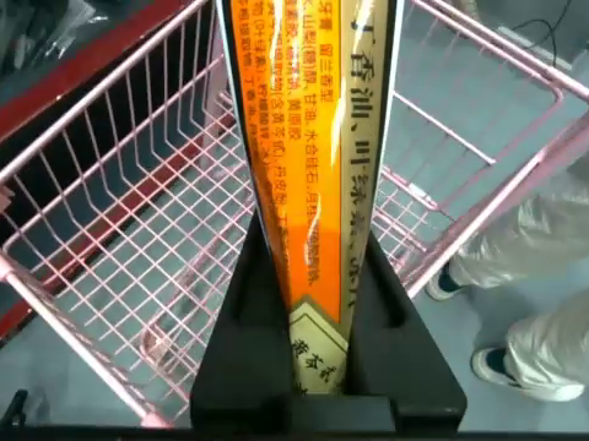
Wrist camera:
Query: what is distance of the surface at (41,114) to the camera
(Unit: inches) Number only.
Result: 26.3
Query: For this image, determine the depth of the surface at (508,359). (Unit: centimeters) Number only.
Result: 91.1
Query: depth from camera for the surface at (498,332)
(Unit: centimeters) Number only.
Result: 108.3
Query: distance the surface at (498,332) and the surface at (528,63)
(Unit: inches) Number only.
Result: 34.1
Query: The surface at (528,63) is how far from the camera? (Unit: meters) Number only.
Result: 0.404
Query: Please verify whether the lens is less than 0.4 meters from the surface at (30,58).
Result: No
